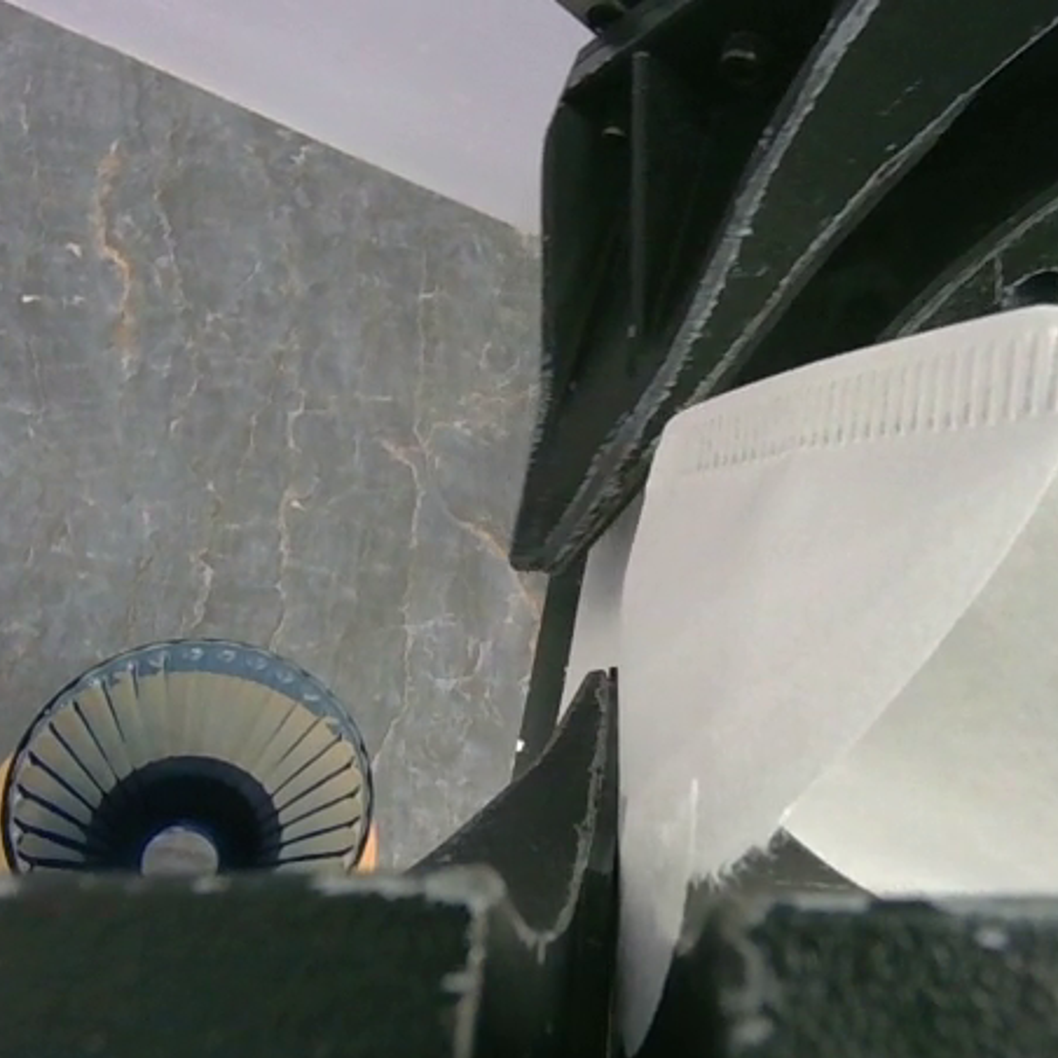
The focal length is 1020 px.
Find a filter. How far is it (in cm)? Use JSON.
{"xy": [190, 759], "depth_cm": 32.9}
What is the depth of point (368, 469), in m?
0.600
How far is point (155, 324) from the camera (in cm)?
58.7
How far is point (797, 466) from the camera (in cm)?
10.0
